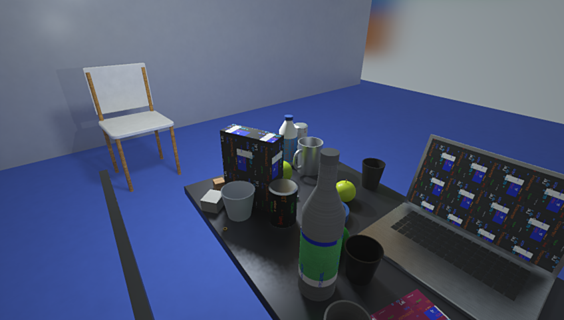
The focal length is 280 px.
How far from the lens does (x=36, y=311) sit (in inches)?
49.10

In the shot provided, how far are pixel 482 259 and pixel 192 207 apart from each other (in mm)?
1709

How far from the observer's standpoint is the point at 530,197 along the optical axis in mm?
597

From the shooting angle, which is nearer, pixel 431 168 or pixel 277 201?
pixel 277 201

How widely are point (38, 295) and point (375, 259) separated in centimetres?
160.5

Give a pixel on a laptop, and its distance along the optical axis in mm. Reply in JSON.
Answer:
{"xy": [478, 231], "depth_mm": 669}

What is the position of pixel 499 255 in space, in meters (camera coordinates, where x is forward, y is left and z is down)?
(0.629, -0.494, 0.216)

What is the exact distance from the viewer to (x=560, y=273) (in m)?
1.473

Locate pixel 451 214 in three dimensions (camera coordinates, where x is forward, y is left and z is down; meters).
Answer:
(0.713, -0.437, 0.140)

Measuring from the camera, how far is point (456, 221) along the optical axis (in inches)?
27.72

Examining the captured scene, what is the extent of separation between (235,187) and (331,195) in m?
0.384

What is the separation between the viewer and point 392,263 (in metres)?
0.611

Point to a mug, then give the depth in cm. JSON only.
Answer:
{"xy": [308, 156], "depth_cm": 92.1}

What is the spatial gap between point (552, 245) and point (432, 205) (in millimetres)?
238

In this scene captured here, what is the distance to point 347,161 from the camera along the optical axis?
258.4 centimetres

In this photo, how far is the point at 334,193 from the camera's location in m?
0.447

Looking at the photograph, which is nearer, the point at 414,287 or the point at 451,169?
the point at 414,287

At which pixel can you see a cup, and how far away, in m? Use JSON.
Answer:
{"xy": [238, 206], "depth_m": 0.702}

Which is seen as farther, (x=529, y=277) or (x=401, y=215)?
(x=401, y=215)

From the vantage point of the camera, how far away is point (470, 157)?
2.222 feet

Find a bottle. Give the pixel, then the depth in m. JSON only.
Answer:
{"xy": [289, 139], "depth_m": 0.965}
